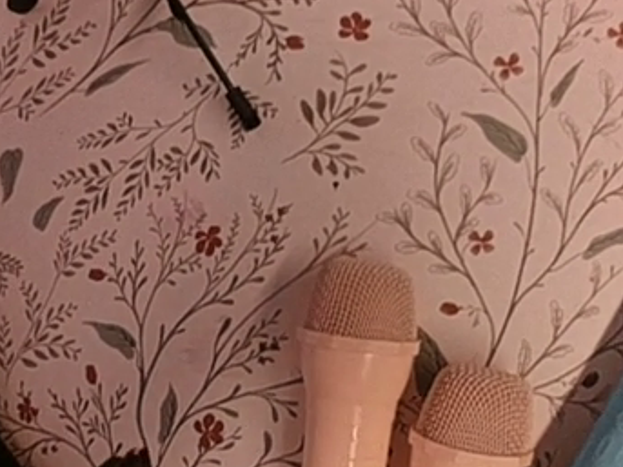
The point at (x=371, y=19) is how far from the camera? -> about 0.298 m
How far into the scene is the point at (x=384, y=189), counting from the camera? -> about 0.283 m
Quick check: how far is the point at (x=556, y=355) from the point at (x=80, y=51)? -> about 0.298 m
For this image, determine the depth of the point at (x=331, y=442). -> about 0.233 m
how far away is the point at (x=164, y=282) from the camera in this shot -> about 0.297 m
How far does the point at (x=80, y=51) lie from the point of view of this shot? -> about 0.332 m
